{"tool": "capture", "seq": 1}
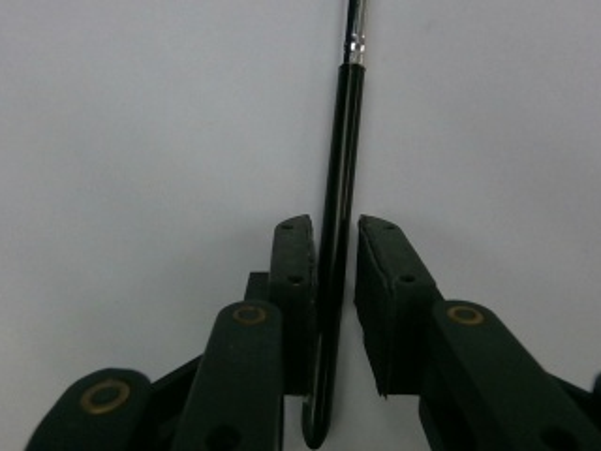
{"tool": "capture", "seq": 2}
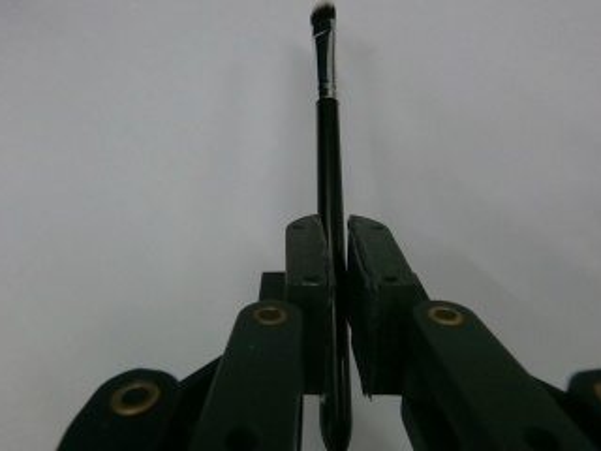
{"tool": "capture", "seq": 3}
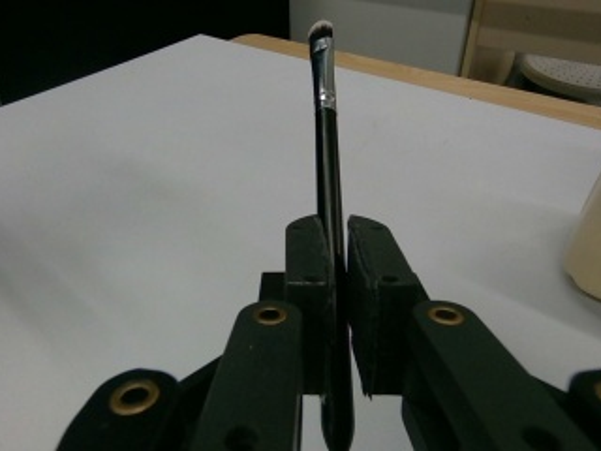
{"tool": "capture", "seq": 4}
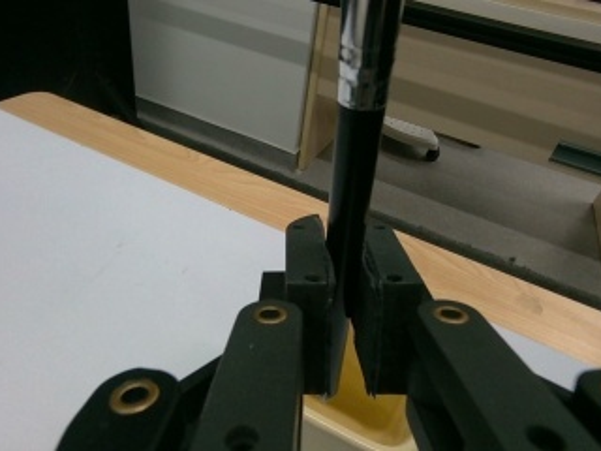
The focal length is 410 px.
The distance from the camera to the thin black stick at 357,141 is 7.3 cm.
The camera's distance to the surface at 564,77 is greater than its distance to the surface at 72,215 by 70.3 cm.
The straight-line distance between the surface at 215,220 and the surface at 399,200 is 128.1 cm.
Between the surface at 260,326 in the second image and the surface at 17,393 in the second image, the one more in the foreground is the surface at 260,326 in the second image.
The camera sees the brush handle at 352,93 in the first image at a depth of 11.4 cm.
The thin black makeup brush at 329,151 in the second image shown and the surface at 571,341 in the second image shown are 10.0 cm apart.
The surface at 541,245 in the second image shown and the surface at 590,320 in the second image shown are 2.8 cm apart.
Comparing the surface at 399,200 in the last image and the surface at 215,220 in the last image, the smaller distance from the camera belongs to the surface at 215,220 in the last image.
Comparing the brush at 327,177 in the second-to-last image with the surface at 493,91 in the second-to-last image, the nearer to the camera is the brush at 327,177 in the second-to-last image.
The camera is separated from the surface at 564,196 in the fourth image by 175.8 cm.
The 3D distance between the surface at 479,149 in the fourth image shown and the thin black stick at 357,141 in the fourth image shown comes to 214.1 cm.
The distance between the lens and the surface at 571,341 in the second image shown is 13.0 cm.
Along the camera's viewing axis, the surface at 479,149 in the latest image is 199.7 cm out.
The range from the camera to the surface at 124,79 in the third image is 48.0 cm.
